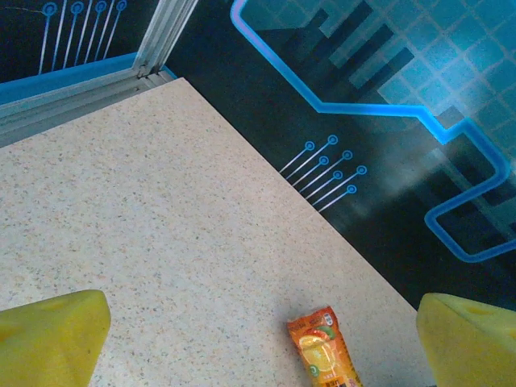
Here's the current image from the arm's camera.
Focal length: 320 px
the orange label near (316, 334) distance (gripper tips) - 333 millimeters
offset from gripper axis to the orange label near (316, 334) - right: 67 millimeters / down: 259 millimeters
